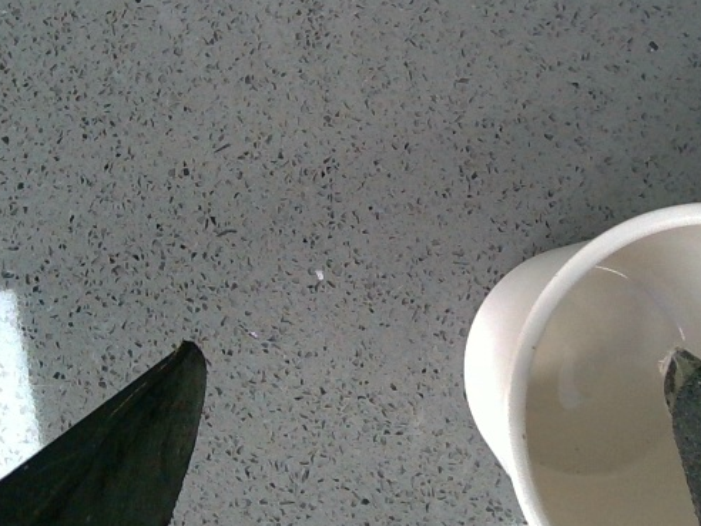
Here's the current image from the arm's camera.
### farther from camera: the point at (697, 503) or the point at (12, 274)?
point at (12, 274)

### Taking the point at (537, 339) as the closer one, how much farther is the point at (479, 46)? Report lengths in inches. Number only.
3.6

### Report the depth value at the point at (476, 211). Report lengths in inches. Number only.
8.0

